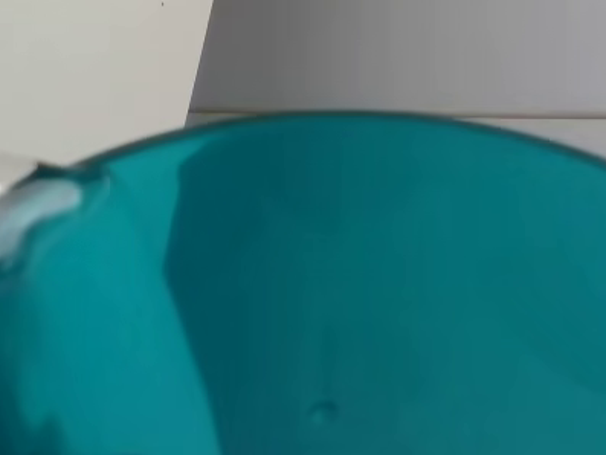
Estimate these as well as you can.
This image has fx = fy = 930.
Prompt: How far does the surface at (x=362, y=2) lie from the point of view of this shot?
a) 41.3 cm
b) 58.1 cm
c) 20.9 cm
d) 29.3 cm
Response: b

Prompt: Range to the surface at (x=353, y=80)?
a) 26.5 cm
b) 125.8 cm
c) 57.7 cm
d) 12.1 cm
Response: c

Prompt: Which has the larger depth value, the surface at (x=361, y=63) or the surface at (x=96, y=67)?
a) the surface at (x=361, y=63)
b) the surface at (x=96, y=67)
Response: a

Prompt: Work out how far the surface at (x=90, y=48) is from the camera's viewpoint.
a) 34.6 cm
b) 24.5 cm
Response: a

